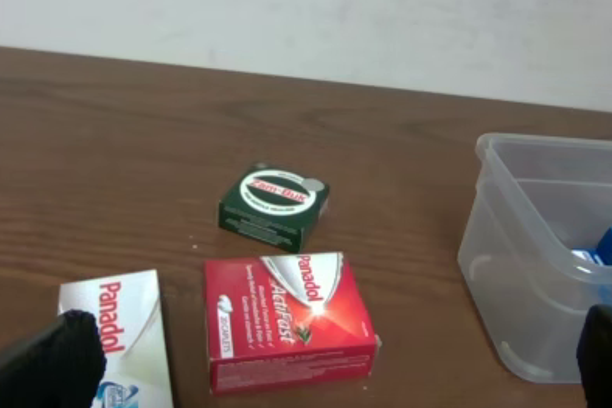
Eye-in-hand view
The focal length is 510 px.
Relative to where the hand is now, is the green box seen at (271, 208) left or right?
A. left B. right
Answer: A.
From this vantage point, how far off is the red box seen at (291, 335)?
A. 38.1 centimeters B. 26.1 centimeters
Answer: B.
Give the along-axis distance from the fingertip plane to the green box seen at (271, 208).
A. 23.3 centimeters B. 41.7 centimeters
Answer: A.
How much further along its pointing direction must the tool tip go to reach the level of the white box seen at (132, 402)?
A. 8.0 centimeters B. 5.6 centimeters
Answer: A.
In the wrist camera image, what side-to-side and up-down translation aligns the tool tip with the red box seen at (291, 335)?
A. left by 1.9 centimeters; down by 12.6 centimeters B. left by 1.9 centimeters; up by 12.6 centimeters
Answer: A.
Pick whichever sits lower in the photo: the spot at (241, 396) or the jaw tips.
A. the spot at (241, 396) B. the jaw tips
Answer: A.
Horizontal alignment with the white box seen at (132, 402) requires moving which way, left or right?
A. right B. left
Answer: B.
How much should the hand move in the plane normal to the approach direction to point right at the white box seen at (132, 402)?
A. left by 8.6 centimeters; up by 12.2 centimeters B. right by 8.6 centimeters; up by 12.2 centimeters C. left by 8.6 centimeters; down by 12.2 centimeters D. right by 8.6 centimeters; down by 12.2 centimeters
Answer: C.
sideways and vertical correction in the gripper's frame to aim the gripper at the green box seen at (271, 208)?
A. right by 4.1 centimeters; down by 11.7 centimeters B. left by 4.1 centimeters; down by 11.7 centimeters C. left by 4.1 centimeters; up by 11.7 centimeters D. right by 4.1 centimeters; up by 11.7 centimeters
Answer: B.
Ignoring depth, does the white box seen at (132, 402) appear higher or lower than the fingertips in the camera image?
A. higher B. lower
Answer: B.
